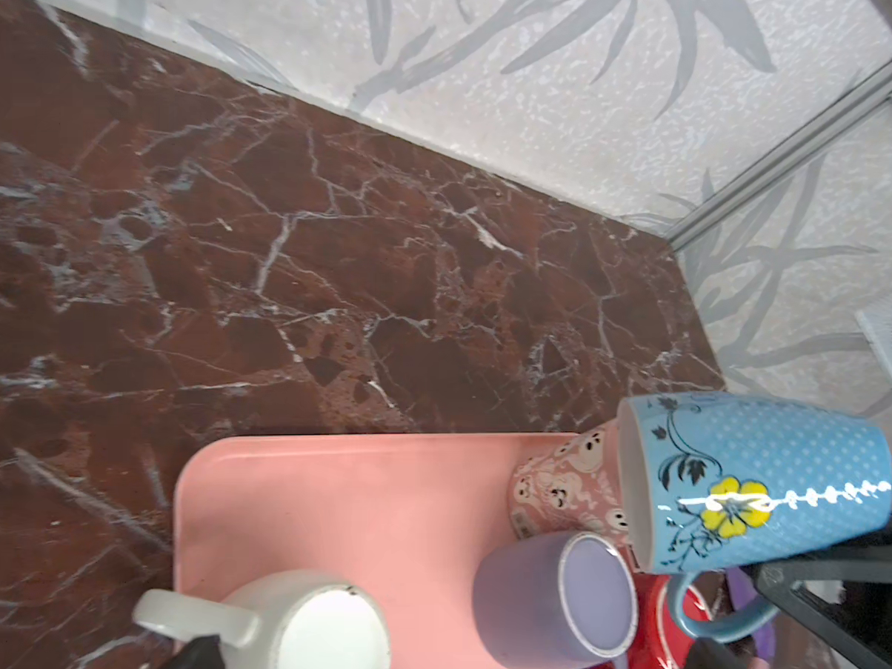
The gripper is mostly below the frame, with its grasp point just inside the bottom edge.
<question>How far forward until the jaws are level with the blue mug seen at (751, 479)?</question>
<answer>11.2 cm</answer>
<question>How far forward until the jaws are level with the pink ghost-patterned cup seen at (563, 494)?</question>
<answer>24.1 cm</answer>
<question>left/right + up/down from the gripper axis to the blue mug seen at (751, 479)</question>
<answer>Right by 12.6 cm, down by 4.4 cm</answer>
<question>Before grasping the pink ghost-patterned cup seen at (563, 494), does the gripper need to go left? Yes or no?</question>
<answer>No</answer>
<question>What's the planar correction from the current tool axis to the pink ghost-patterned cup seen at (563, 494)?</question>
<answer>Right by 7.9 cm, down by 15.5 cm</answer>
